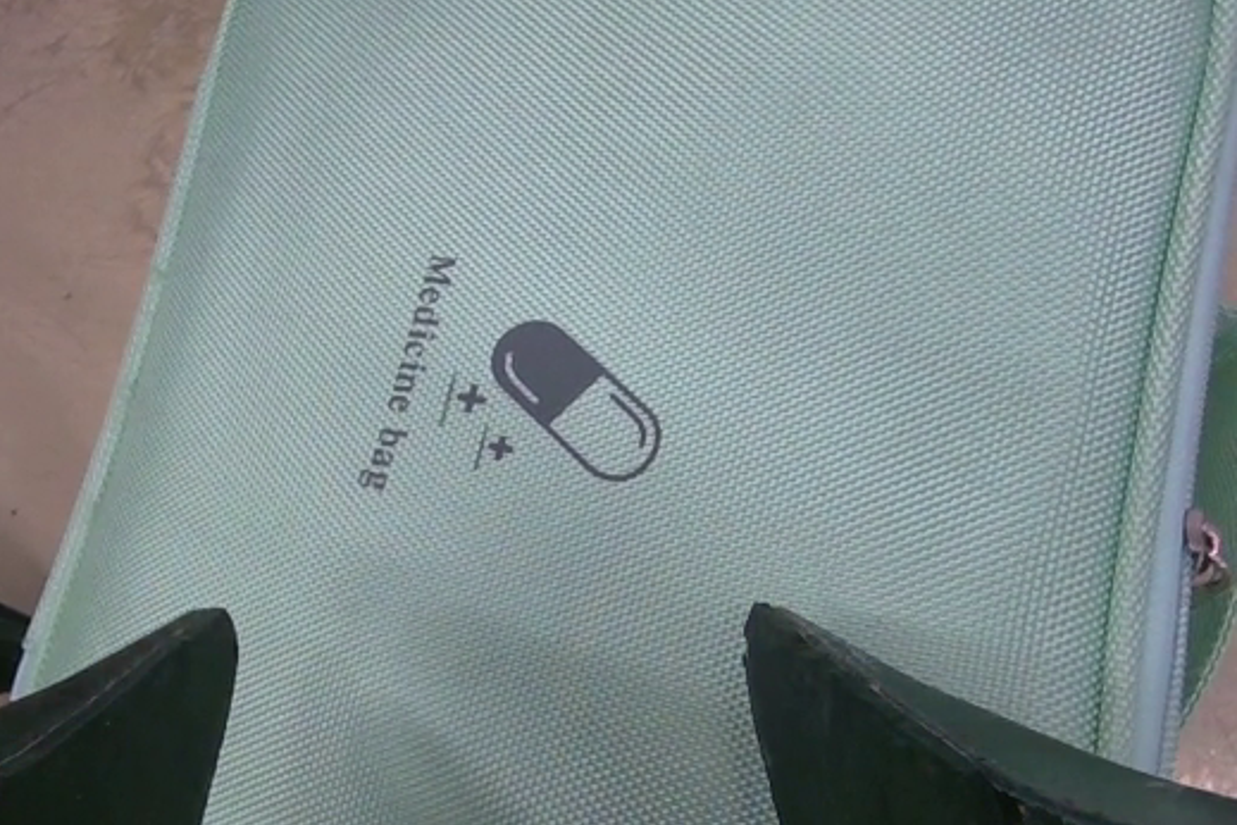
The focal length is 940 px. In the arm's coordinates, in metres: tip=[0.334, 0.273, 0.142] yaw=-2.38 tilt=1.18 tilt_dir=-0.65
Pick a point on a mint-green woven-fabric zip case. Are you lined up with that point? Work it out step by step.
Mint-green woven-fabric zip case: at (625, 284)
Spot straight below the gripper: (536, 648)
Gap right in the picture ≈ 0.020 m
Gap up in the picture ≈ 0.070 m
Picture right, in the arm's axes = (cos(yaw), sin(yaw)) = (cos(-2.38), sin(-2.38)) = (-0.724, -0.690)
Picture up, in the arm's axes = (-sin(yaw), cos(yaw)) = (0.690, -0.724)
Move = gap right × picture right + gap up × picture up = 0.020 × (-0.724, -0.690) + 0.070 × (0.690, -0.724) = (0.034, -0.064) m
Goal = tip + move = (0.334, 0.273) + (0.034, -0.064) = (0.368, 0.209) m
Distance to move = √(0.034² + (-0.064)²) = 0.072 m
Lined up (within 0.02 m)? 0.072 ≥ 0.02, so no
